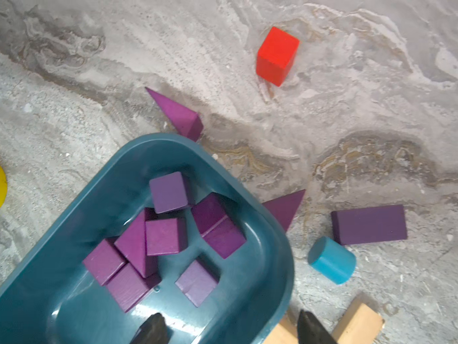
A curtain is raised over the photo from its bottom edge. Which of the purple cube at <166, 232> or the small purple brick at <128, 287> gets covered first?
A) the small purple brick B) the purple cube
A)
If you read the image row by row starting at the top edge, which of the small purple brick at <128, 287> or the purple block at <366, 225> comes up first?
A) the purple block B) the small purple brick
A)
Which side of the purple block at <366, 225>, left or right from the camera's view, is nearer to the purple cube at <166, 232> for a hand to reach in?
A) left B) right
A)
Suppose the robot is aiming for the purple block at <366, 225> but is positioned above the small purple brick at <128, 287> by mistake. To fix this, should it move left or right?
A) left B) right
B)
